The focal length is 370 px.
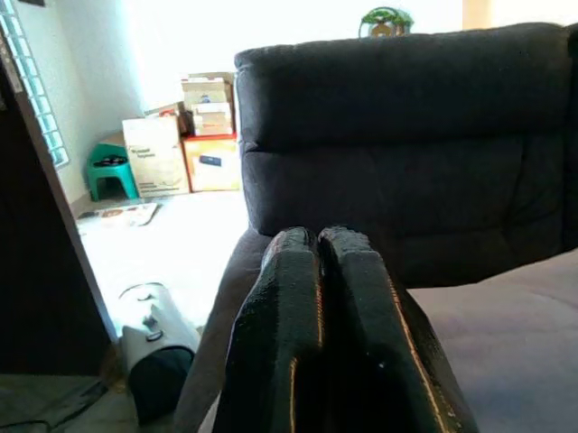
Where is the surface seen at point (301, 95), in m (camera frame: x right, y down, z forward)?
(0.016, -0.258, 0.783)

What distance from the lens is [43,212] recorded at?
92.2 centimetres

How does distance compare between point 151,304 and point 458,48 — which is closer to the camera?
point 458,48

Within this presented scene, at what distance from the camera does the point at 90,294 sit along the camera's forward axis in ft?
3.44

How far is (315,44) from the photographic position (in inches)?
31.60

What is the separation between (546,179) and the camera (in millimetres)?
800

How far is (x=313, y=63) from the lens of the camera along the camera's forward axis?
2.564 ft

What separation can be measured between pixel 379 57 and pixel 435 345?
0.81 metres

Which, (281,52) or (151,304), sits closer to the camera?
(281,52)

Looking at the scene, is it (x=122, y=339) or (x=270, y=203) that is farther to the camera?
(x=122, y=339)

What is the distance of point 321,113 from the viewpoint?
2.570ft

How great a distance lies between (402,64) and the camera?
768 millimetres

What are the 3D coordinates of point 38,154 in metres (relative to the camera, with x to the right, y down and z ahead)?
(-0.603, -0.144, 0.854)

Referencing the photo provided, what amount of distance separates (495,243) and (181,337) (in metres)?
0.83

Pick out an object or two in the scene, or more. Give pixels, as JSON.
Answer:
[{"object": "pillow", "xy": [514, 362]}]

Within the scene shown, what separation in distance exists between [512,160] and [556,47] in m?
0.26

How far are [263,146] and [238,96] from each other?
13.9cm

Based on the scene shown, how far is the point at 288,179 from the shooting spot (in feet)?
2.53
